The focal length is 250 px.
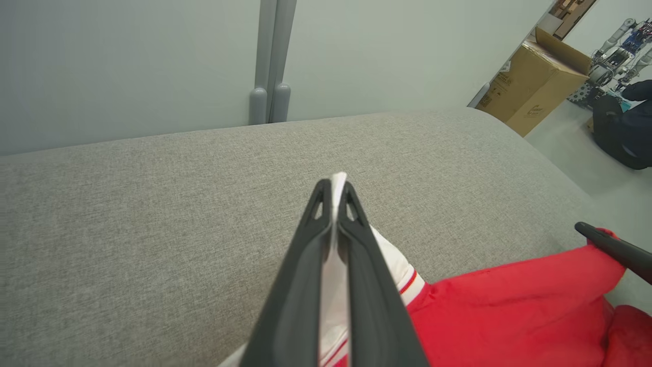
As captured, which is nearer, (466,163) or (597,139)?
(466,163)

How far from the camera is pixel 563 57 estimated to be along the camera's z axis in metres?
0.894

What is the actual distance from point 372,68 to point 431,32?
17.5cm

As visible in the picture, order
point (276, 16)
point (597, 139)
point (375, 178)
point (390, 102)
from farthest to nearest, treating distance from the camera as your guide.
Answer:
point (597, 139), point (390, 102), point (276, 16), point (375, 178)

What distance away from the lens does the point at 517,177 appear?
0.352 meters

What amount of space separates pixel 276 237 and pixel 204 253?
0.050 meters

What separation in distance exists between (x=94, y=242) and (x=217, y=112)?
1.407 ft

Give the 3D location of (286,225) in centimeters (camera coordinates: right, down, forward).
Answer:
(-3.1, 4.0, 19.8)

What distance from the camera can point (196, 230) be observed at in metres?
0.176

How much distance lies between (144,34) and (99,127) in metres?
0.202

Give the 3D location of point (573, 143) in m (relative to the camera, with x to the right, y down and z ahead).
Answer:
(1.483, -0.194, 1.415)

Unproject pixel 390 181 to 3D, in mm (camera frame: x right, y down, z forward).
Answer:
(70, 6, 265)

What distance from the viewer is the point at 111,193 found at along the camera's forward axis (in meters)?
0.176

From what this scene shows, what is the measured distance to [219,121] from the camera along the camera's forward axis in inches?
21.13

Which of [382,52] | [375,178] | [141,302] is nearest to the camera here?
[141,302]

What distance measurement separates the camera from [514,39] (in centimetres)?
78.1

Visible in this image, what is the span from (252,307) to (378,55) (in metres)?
0.623

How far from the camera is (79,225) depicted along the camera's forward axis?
0.156 m

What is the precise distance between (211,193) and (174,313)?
0.086 meters

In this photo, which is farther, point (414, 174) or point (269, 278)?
point (414, 174)

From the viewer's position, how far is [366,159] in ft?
0.917

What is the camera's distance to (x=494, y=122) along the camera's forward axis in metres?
0.474

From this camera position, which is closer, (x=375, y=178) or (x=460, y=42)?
(x=375, y=178)
